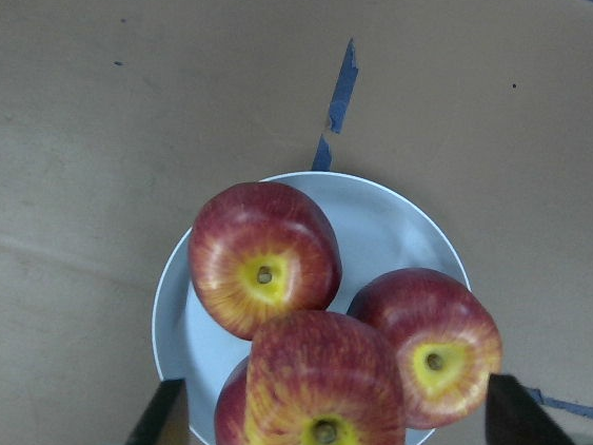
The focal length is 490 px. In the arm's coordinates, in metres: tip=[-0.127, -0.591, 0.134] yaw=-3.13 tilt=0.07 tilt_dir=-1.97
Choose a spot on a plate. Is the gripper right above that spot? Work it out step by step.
Plate: pixel (386, 233)
Going straight down, the gripper lands at: (333, 383)
Error right in the picture: about 0.042 m
Error up in the picture: about 0.041 m
Picture right, in the arm's axes = (cos(yaw), sin(yaw)) = (cos(-3.13), sin(-3.13)) = (-1.000, -0.012)
Picture up, in the arm's axes = (-sin(yaw), cos(yaw)) = (0.012, -1.000)
Move = error right * picture right + error up * picture up = 0.042 * (-1.000, -0.012) + 0.041 * (0.012, -1.000) = (-0.042, -0.042) m
New position = tip + move = (-0.127, -0.591) + (-0.042, -0.042) = (-0.169, -0.633) m
Length of the move = sqrt((-0.042)^2 + (-0.042)^2) = 0.059 m
Lined up (within 0.02 m)? 0.059 >= 0.02, so no
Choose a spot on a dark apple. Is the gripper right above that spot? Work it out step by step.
Dark apple: pixel (320, 380)
Going straight down, the gripper lands at: (333, 383)
Error right in the picture: about -0.004 m
Error up in the picture: about 0.001 m
Picture right, in the arm's axes = (cos(yaw), sin(yaw)) = (cos(-3.13), sin(-3.13)) = (-1.000, -0.012)
Picture up, in the arm's axes = (-sin(yaw), cos(yaw)) = (0.012, -1.000)
Move = error right * picture right + error up * picture up = -0.004 * (-1.000, -0.012) + 0.001 * (0.012, -1.000) = (0.004, -0.001) m
New position = tip + move = (-0.127, -0.591) + (0.004, -0.001) = (-0.123, -0.592) m
Length of the move = sqrt(0.004^2 + (-0.001)^2) = 0.004 m
Lined up (within 0.02 m)? 0.004 < 0.02, so yes
